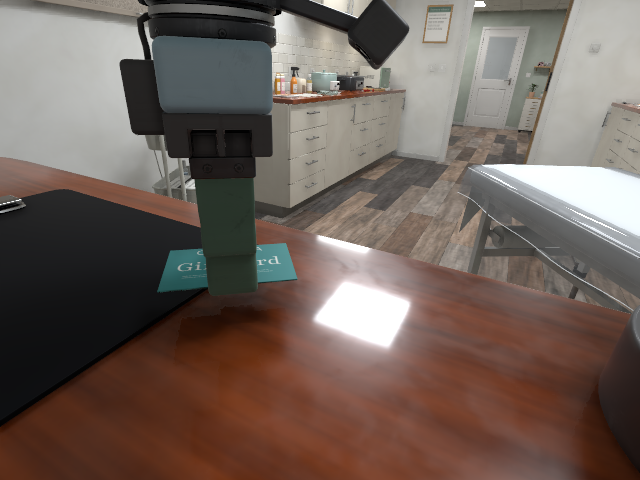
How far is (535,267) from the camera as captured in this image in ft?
7.335

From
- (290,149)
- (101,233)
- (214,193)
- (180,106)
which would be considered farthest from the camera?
(290,149)

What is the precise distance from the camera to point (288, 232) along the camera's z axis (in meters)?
0.372

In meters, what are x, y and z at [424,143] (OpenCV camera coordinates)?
(1.433, -1.323, 4.876)

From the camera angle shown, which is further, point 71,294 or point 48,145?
point 48,145

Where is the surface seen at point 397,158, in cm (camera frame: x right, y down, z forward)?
(107.9, -113.4, 494.9)

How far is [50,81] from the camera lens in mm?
1607

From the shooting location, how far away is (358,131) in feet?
11.840

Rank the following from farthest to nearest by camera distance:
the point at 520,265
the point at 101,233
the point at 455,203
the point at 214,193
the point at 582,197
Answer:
the point at 455,203 → the point at 520,265 → the point at 582,197 → the point at 101,233 → the point at 214,193

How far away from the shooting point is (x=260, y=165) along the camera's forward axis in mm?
2705

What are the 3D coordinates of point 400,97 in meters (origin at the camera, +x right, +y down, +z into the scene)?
(1.050, -1.858, 4.638)

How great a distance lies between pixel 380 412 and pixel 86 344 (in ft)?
0.564

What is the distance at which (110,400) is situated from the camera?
0.588ft

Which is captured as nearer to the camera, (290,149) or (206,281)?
(206,281)

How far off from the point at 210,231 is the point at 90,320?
111 millimetres

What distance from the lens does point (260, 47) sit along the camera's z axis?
0.503ft

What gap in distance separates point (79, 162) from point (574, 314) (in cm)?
212.9

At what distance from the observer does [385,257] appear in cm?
33.0

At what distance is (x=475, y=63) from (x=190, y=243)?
941.9cm

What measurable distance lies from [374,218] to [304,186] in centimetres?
62.1

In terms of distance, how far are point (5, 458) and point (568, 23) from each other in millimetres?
5118

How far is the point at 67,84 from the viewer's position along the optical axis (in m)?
1.671

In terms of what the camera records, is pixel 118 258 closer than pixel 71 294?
No
